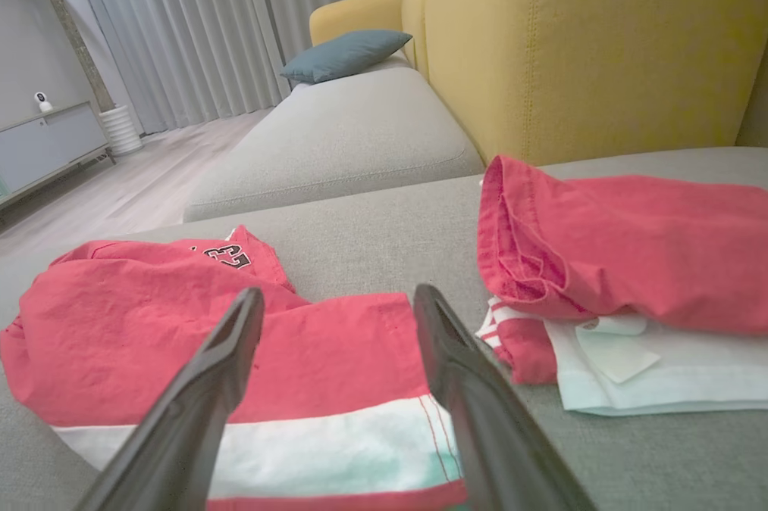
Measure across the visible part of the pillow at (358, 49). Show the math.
Actual size ≈ 52.2 cm
Opposite edges: (290, 78), (401, 32)
Apparent size = √((401 − 290)² + (78 − 32)²) = 120 px
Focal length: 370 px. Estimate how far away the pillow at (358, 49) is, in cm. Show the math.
Distance from the camera = focal length × actual size ÷ apparent size = 370 × 52.2 ÷ 120 = 160.9 cm
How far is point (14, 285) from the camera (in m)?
0.444
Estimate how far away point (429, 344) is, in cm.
8.9
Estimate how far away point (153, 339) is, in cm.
22.2
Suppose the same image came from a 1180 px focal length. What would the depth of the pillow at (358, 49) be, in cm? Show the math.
Distance from the camera = focal length × actual size ÷ apparent size = 1180 × 52.2 ÷ 120 = 513.3 cm
